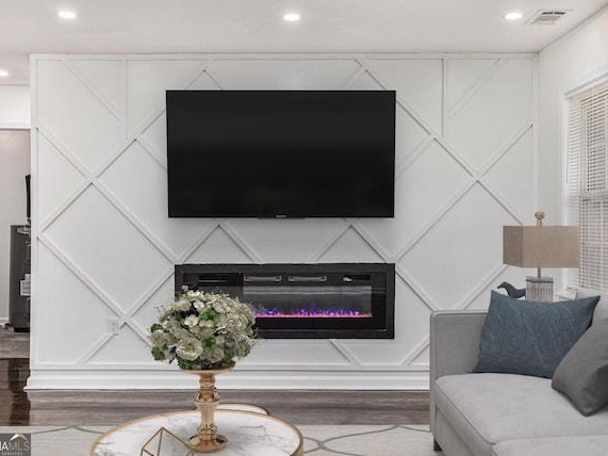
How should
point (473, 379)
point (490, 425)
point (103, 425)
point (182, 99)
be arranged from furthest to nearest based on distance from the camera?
point (182, 99)
point (103, 425)
point (473, 379)
point (490, 425)

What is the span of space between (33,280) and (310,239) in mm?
2175

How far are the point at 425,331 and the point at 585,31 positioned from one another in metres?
2.42

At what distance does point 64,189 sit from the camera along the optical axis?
16.8ft

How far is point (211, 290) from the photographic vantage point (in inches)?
201

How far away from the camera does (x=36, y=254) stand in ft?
16.8

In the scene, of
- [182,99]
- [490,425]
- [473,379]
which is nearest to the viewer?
[490,425]

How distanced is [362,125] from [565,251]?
73.2 inches

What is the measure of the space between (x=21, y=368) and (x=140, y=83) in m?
2.75

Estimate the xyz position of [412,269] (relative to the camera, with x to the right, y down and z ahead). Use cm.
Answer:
(84, 32, 513)

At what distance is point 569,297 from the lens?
4.62m

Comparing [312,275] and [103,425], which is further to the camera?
[312,275]

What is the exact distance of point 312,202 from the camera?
5.02m

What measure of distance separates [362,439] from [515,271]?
2.05 metres

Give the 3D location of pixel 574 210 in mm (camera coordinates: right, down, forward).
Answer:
(1881, -122, 4591)

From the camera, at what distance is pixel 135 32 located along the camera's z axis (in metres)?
4.56

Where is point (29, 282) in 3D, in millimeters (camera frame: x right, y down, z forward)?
(-3200, 639, 7685)

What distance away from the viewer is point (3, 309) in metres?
8.19

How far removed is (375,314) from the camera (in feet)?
16.8

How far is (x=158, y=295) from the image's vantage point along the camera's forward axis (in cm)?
512

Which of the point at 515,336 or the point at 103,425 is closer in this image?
the point at 515,336

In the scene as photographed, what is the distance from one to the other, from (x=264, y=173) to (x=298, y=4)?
142 cm

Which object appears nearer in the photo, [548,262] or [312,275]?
[548,262]
